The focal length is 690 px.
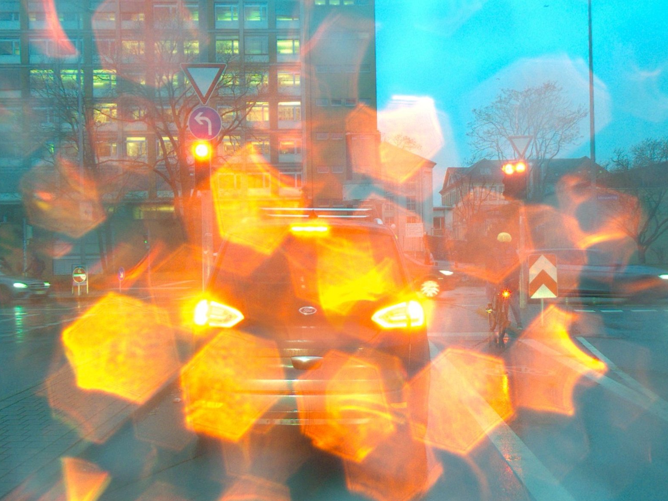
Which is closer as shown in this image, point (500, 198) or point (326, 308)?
point (326, 308)

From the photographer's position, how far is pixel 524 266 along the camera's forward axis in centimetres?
1243

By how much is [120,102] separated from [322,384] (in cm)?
909

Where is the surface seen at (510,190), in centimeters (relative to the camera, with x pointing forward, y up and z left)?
(1242, 103, -319)

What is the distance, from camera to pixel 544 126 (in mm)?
15194

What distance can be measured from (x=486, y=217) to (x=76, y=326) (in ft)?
69.1

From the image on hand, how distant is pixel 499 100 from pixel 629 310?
561cm

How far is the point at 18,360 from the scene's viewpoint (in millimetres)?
27612

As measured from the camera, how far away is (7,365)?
27.6 meters

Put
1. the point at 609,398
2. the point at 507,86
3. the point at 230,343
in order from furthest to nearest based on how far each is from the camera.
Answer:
the point at 507,86 > the point at 609,398 > the point at 230,343

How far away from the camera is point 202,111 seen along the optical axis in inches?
495

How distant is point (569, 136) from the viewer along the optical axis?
12104 mm

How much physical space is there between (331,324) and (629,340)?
350 inches

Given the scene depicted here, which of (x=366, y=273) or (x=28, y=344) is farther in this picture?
(x=28, y=344)

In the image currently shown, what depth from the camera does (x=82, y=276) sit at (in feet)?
94.5

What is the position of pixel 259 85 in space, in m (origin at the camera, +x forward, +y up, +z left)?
(12.70, 2.87, 1.36)

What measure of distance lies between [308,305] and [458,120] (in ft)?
38.4

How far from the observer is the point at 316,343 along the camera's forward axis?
4689mm

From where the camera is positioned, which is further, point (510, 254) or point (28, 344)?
point (28, 344)

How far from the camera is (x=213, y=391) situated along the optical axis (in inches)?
183

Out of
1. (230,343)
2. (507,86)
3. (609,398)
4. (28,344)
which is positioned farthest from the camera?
(28,344)

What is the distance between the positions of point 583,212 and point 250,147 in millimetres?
6117

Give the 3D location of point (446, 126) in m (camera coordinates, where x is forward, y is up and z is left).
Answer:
(15.55, 2.68, -2.54)
